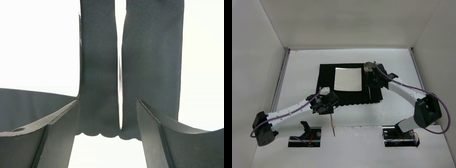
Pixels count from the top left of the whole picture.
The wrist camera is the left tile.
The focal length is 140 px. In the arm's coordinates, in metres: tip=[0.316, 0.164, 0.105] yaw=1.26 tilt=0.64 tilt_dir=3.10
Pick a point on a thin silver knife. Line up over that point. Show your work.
Thin silver knife: at (120, 94)
Where the gripper would land: (118, 84)
Gap right in the picture ≈ 0.002 m
Gap up in the picture ≈ -0.017 m
Picture right, in the arm's axes = (cos(yaw), sin(yaw)) = (cos(1.26), sin(1.26)) = (0.306, 0.952)
Picture up, in the arm's axes = (-sin(yaw), cos(yaw)) = (-0.952, 0.306)
Move = gap right × picture right + gap up × picture up = 0.002 × (0.306, 0.952) + (-0.017) × (-0.952, 0.306) = (0.017, -0.003) m
Goal = tip + move = (0.316, 0.164) + (0.017, -0.003) = (0.333, 0.161) m
Distance to move = √(0.017² + (-0.003)²) = 0.017 m
Lined up before moving (within 0.02 m)? 0.017 < 0.02, so yes
